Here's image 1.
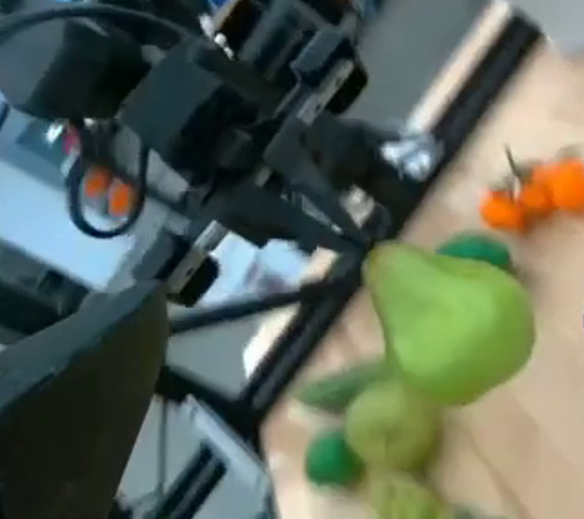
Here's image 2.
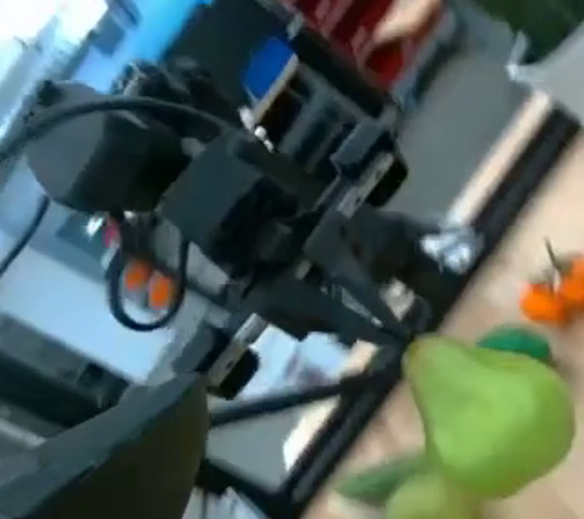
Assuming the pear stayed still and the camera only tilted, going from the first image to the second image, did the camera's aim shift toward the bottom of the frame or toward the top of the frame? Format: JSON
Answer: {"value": "toward the top of the frame"}
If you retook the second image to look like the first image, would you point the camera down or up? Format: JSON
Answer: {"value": "down"}
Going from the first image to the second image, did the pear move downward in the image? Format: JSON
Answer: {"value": "yes"}
